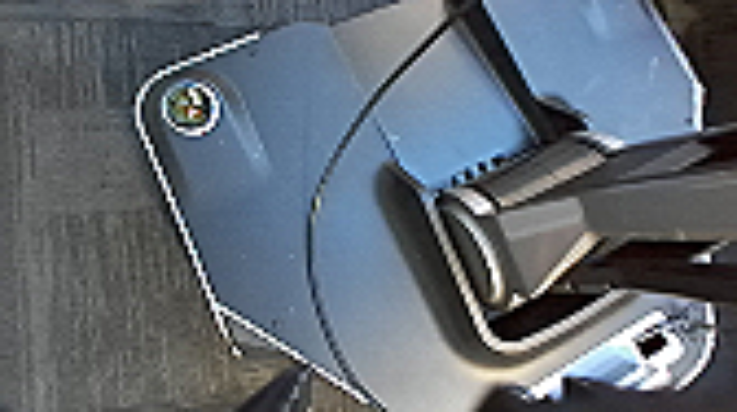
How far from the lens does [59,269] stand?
2.021 ft

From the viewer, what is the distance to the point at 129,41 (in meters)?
0.65

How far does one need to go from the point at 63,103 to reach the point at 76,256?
24.6cm

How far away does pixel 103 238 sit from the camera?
63.0cm

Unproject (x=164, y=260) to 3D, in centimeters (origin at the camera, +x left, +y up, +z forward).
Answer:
(32.9, -7.3, 64.8)

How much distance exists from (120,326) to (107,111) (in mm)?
349

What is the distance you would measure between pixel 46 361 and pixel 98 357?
0.07 m

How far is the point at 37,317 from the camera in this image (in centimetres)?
60.8

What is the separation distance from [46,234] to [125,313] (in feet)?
0.57

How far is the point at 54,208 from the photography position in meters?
0.62

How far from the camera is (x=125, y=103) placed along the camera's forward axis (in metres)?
0.64

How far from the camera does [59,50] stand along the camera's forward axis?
62.5 centimetres

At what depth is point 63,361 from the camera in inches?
24.13

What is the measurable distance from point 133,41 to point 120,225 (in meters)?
0.31

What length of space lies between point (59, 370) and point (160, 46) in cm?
54.7

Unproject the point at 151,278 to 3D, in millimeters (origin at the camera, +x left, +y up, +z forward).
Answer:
(347, -101, 642)

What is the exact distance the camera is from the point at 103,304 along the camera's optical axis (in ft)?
2.06

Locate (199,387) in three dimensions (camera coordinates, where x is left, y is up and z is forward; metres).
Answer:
(0.270, -0.283, 0.646)
